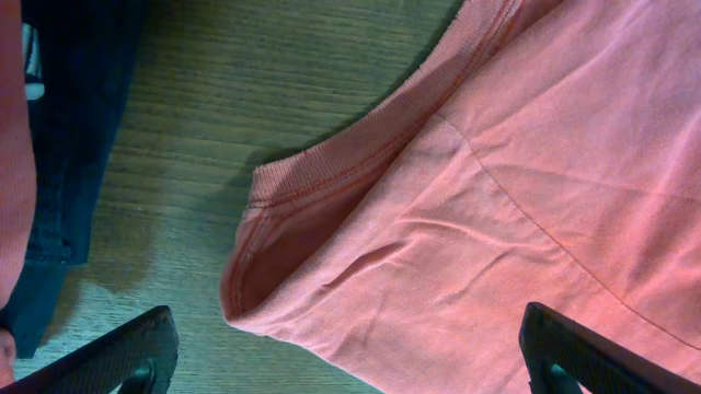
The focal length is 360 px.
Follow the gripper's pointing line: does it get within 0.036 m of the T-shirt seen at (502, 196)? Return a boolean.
false
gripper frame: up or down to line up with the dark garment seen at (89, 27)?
up
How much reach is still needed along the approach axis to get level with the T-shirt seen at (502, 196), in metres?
approx. 0.078 m
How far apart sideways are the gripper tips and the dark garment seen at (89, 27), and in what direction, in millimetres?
82 mm to the left
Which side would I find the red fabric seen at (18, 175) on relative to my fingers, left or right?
left
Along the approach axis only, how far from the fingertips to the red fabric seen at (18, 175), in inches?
approx. 0.9 in
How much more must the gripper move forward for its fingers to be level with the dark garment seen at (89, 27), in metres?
approx. 0.052 m
